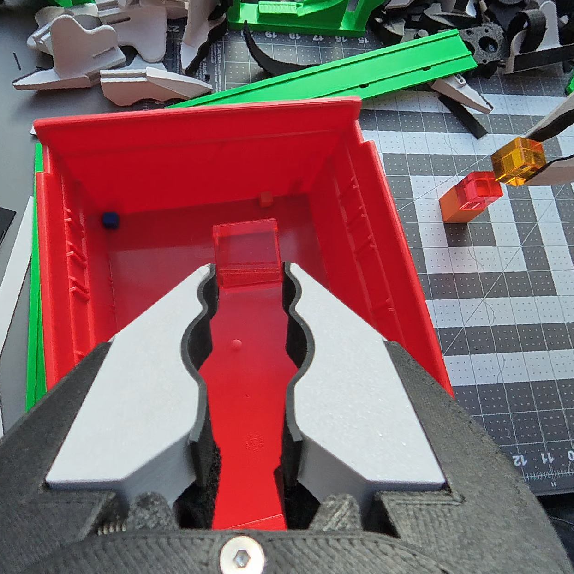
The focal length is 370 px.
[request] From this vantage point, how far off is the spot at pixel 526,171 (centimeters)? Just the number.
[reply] 30.4
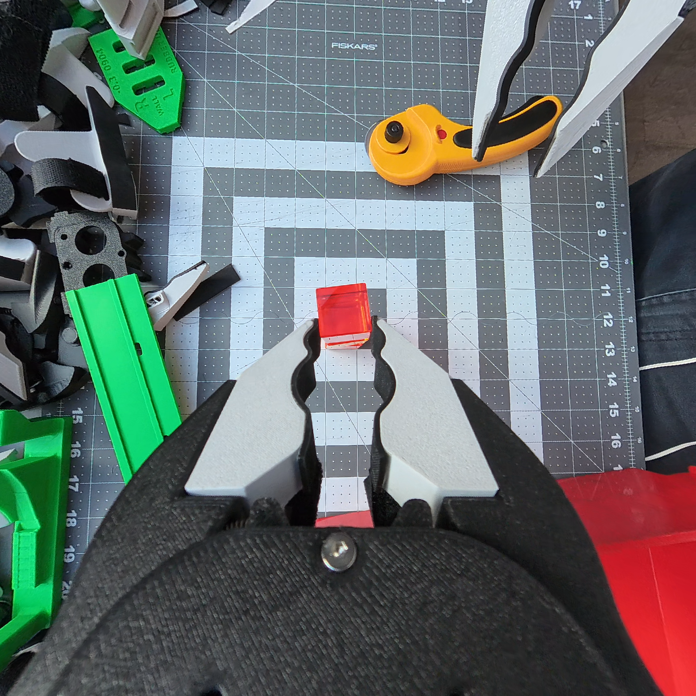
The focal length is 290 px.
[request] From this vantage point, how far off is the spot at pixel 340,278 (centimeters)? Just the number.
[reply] 24.4
